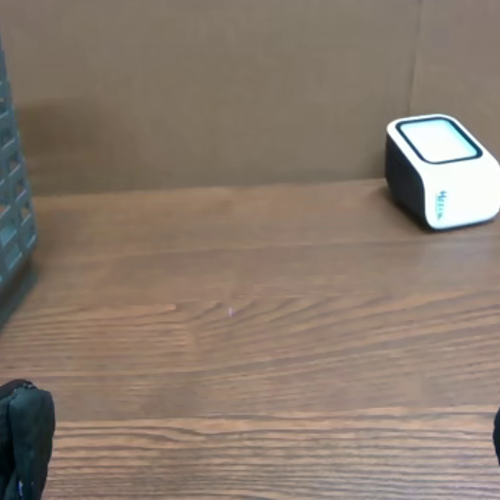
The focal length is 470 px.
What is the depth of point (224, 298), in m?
0.408
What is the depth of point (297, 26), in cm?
53.8
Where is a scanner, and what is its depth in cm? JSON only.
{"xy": [441, 172], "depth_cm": 46.4}
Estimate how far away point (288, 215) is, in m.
0.541
